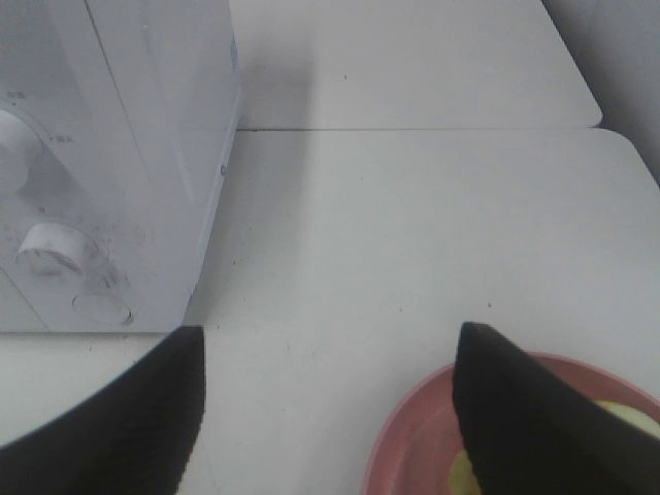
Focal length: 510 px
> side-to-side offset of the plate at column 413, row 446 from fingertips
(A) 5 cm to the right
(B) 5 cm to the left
(A)
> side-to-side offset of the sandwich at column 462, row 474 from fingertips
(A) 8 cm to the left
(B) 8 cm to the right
(B)
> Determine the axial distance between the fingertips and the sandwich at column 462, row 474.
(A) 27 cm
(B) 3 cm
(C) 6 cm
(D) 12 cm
(D)
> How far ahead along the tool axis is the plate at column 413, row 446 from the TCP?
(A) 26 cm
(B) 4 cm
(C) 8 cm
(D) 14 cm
(D)
